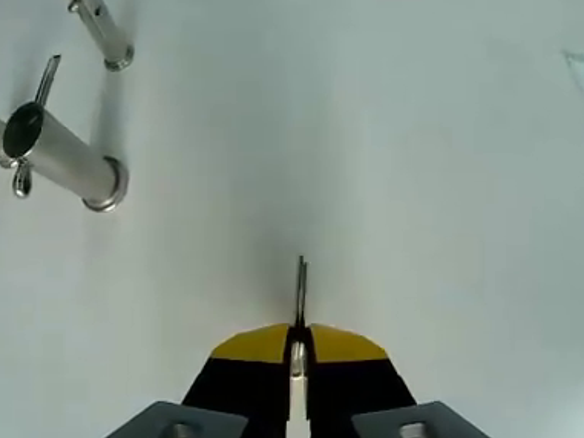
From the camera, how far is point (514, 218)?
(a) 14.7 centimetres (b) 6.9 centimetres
a
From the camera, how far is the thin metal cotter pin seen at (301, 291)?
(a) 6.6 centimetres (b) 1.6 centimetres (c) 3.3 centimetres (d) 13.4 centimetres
d
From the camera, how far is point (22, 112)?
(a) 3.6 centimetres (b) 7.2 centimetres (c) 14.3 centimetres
b
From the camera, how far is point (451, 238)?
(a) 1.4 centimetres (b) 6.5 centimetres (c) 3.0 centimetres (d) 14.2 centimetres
d
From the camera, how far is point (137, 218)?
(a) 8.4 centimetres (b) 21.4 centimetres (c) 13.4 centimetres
c
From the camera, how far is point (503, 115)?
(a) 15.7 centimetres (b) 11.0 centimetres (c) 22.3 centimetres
a
